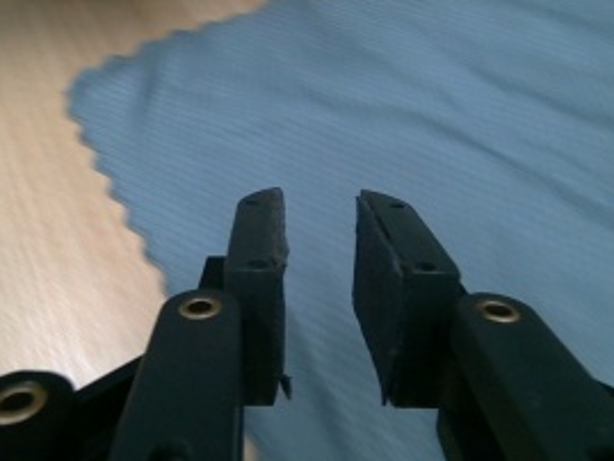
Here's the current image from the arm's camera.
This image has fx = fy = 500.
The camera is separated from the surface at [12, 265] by 14.5 cm.
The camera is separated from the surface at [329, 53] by 19.4 cm.
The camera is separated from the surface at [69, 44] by 19.5 cm.
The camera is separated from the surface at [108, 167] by 16.4 cm.
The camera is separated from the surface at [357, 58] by 19.3 cm.
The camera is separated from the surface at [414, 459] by 12.3 cm.
